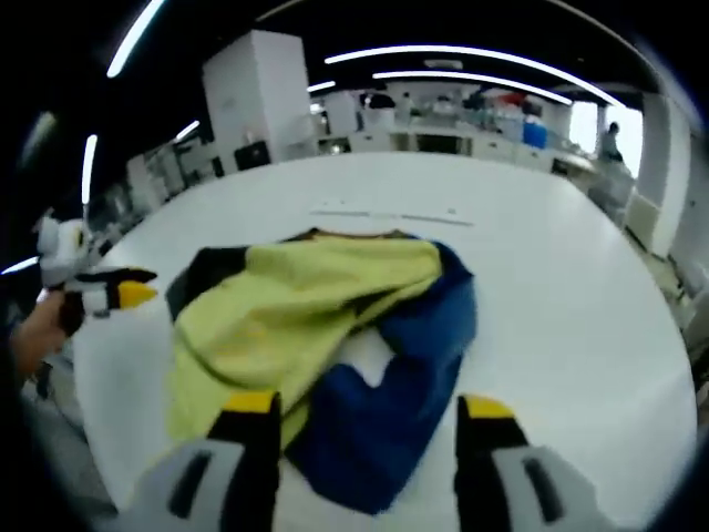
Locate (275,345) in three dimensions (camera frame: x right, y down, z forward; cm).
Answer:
(-6.3, 4.1, 15.4)

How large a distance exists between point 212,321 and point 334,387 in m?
0.112

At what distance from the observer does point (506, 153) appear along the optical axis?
154.9 centimetres

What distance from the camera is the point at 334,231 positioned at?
0.349 m

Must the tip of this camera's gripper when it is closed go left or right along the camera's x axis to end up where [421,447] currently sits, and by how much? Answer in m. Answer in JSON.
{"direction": "right", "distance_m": 0.022}

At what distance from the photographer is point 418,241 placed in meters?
0.241

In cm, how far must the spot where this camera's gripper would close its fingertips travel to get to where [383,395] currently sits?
0.9

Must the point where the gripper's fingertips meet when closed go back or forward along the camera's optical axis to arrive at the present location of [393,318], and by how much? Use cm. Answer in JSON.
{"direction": "forward", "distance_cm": 5.7}

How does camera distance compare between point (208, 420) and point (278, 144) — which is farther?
point (278, 144)

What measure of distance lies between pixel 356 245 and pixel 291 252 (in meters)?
0.072

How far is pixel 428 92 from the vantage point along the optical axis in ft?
13.515

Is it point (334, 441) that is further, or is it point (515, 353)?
point (515, 353)

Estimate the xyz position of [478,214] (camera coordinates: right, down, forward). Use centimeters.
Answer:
(19.7, -12.6, 35.1)

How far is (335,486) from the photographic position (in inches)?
3.84

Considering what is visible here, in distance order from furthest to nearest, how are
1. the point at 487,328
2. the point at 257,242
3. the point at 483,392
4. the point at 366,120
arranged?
the point at 366,120, the point at 257,242, the point at 487,328, the point at 483,392

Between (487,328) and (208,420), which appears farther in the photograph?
(487,328)

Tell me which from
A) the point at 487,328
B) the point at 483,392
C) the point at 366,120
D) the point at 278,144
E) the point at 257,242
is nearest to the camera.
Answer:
the point at 483,392

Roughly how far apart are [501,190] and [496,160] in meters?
1.750

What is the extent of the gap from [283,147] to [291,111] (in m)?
0.570

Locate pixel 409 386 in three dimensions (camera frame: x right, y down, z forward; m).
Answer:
(0.027, 0.058, 0.128)

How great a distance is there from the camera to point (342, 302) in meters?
0.174

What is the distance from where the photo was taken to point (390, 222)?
35.2cm

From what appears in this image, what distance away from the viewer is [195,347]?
0.136 metres

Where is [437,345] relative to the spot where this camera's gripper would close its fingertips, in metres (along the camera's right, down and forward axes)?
(0.036, -0.018, 0.014)

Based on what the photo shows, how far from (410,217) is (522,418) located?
0.318 m

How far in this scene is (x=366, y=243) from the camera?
243mm

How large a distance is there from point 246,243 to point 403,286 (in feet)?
0.993
